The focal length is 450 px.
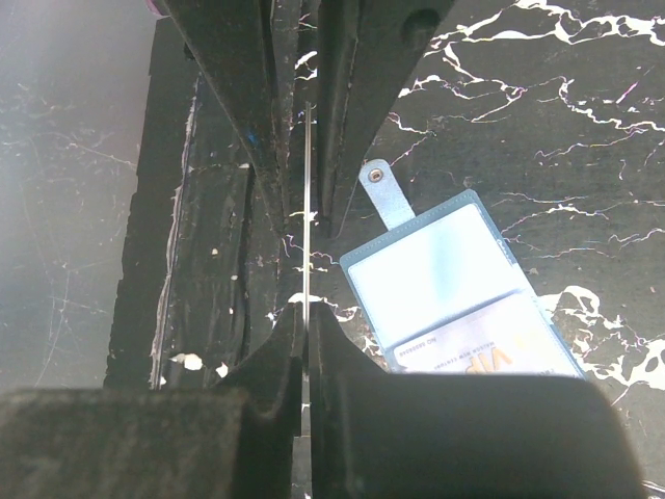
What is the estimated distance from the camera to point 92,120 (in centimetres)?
45.2

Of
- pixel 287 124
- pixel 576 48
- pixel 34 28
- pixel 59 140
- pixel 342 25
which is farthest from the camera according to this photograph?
pixel 34 28

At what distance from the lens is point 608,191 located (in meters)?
0.287

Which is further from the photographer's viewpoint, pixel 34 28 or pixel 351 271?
pixel 34 28

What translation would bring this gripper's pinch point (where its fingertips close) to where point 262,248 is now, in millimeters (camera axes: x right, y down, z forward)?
(-49, -21, 213)

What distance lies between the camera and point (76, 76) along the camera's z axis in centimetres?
47.7

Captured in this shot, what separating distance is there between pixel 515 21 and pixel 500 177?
12.0 centimetres

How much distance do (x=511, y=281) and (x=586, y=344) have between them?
5.6 centimetres

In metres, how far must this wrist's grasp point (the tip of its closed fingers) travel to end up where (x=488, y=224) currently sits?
0.188

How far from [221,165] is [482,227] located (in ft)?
0.732

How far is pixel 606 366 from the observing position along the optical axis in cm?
26.6

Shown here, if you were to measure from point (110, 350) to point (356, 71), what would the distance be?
0.365 metres

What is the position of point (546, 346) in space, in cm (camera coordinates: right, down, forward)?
(12.2, 5.6, 26.1)

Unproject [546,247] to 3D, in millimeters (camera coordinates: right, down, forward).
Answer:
(136, -1, 291)

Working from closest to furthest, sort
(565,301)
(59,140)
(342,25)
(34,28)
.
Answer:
(342,25) < (565,301) < (59,140) < (34,28)

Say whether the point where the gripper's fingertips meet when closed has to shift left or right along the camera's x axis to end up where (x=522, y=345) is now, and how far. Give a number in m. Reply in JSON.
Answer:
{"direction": "right", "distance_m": 0.118}

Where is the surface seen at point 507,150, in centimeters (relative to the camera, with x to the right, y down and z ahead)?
(12.0, -6.8, 31.3)

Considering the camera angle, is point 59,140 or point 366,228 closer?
point 366,228

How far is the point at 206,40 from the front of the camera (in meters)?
0.087

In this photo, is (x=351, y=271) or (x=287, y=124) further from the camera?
(x=287, y=124)

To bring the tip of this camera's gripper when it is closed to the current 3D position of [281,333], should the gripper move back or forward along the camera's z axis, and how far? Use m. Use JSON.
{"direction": "back", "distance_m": 0.038}

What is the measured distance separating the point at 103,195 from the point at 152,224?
7.1 cm

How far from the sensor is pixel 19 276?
437 mm

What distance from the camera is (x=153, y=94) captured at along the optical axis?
0.431 meters

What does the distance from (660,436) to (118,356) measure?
1.258 feet

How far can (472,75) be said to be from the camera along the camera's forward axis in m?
0.333

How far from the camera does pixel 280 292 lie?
1.129 ft
